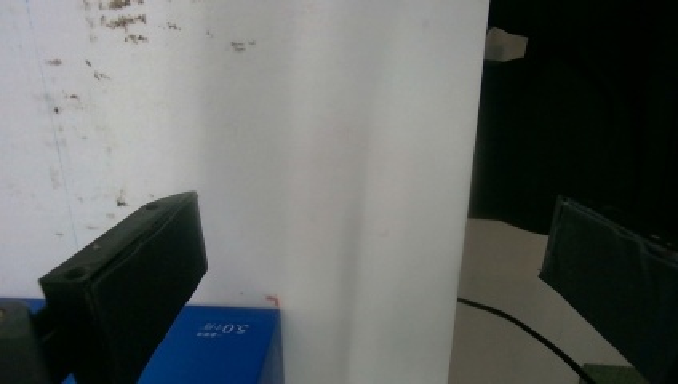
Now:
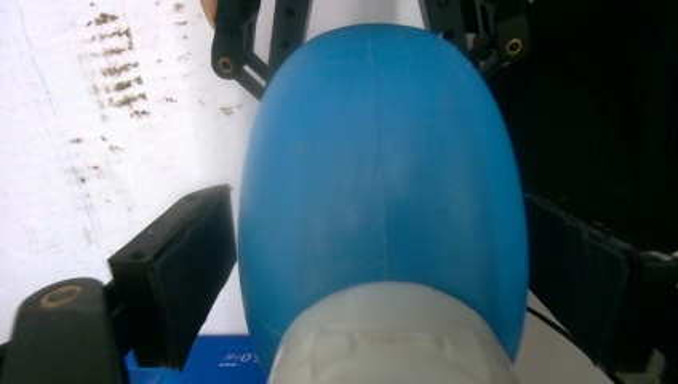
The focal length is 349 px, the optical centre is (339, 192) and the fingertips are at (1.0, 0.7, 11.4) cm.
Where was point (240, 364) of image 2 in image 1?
[221, 334]
